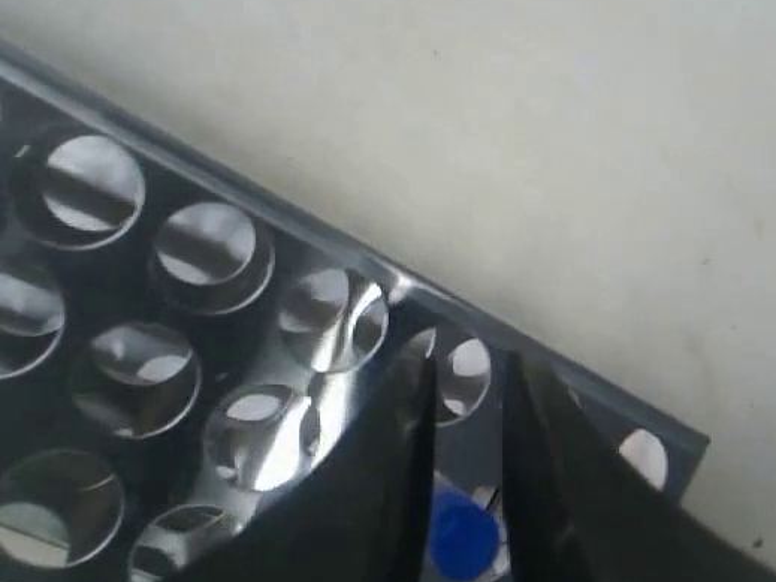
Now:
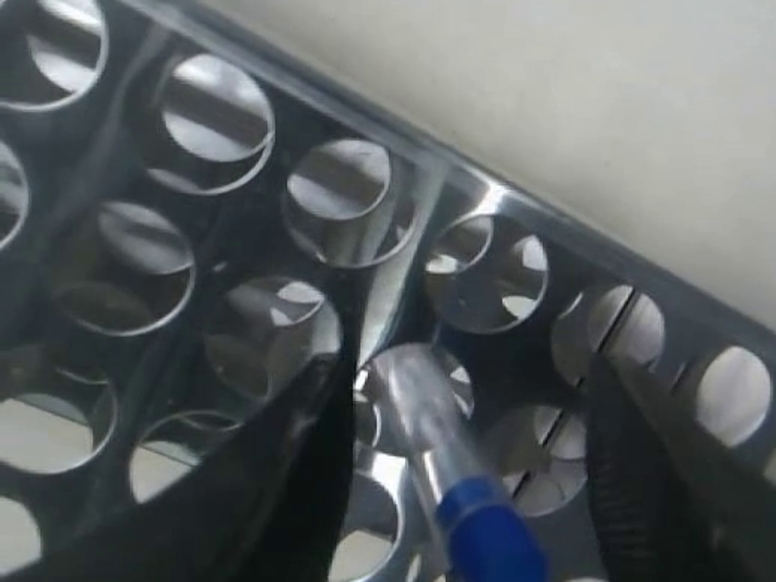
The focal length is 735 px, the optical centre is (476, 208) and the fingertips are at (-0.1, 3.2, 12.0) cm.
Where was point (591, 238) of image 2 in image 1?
[520, 339]
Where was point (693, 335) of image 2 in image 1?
[605, 421]
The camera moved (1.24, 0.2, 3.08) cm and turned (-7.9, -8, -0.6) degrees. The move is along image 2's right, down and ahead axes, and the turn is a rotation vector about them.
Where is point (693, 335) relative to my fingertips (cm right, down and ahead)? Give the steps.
Match in image 1: (605, 421)
Lens distortion: small, but the parallax is too slight for a reliable depth
Depth by eye ≈ 13.2 cm
Right of the camera = (x - centre x) × depth / focal length = (693 - 476) × 13.2 / 735 = 3.9 cm
Down from the camera = (y - centre y) × depth / focal length = (335 - 208) × 13.2 / 735 = 2.3 cm
Offset = (right, down, depth) - fingertips = (3.9, 2.3, 13.2) - (-0.1, 3.2, 12.0) = (4.0, -0.9, 1.2) cm
Between the fingers? maybe
